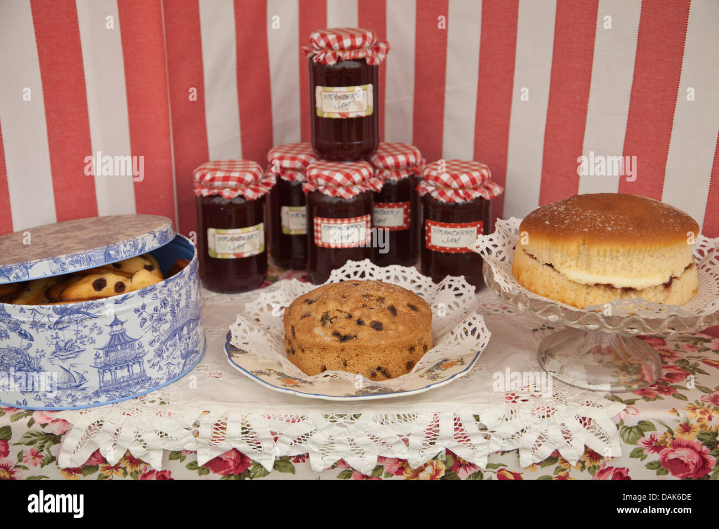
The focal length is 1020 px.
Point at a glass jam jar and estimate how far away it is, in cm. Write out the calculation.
Location: (345, 92)
Edge pixels: (344, 160), (345, 27)
Size in the image = sqrt((345 - 344)**2 + (160 - 27)**2) = 133 px
Real size ~ 14.4 cm
Depth = focal length * real size / size in the image = 1020 * 14.4 / 133 = 110.4 cm
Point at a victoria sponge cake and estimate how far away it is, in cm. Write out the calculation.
Location: (607, 250)
Edge pixels: (516, 249), (692, 252)
Size in the image = sqrt((692 - 516)**2 + (252 - 249)**2) = 176 px
Real size ~ 15.6 cm
Depth = focal length * real size / size in the image = 1020 * 15.6 / 176 = 90.4 cm
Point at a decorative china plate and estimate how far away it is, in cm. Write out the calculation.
Location: (337, 385)
Edge pixels: (225, 348), (486, 329)
Size in the image = sqrt((486 - 225)**2 + (348 - 329)**2) = 262 px
Real size ~ 25.2 cm
Depth = focal length * real size / size in the image = 1020 * 25.2 / 262 = 98.1 cm
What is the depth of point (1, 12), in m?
1.016
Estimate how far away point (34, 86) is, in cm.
104.7
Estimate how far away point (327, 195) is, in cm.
111.3
